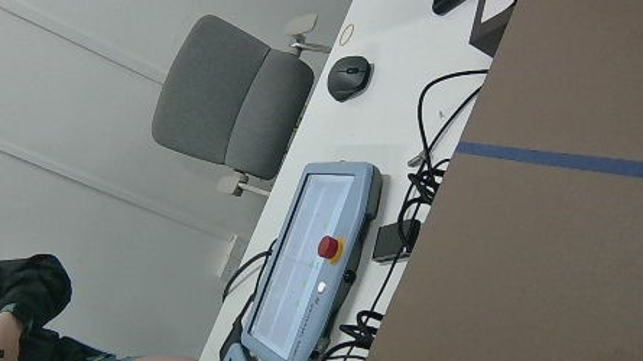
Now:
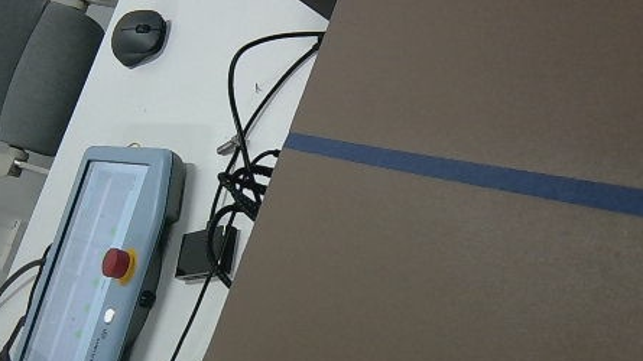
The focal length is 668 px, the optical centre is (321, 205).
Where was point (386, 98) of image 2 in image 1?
[525, 115]
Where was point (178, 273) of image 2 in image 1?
[374, 257]
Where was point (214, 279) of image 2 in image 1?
[400, 260]
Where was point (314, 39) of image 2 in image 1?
[485, 75]
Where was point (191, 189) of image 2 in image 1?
[386, 194]
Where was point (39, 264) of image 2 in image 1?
[266, 255]
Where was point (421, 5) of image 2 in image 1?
[553, 50]
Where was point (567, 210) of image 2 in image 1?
[630, 180]
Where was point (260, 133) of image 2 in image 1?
[442, 149]
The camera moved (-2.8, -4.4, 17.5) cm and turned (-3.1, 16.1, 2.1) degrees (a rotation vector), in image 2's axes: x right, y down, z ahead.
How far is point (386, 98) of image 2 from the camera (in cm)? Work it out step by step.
In image 1: (525, 115)
Lens distortion: small
Corrected for the turn = (525, 115) rotated by (3.1, -16.1, -2.1) degrees = (328, 79)
Shift in x = 328 - 386 = -58 px
Pixels from centre = 328 - 321 = 7 px
Depth = (focal length * move right - pixels from centre * move ahead) / shift = (668 * (-2.8) - 7 * 17.5) / (-58) = (-1870.4 - 122.5) / (-58) = -1992.9 / (-58) = 34.4 cm
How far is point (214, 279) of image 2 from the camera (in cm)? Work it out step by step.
In image 1: (400, 260)
Lens distortion: small
Corrected for the turn = (400, 260) rotated by (3.1, -16.1, -2.1) degrees = (212, 224)
Shift in y = 224 - 279 = -55 px
Pixels from centre = 224 - 205 = 19 px
Depth = (focal length * move down - pixels from centre * move ahead) / shift = (668 * (-4.4) - 19 * 17.5) / (-55) = (-2939.2 - 332.5) / (-55) = -3271.7 / (-55) = 59.5 cm
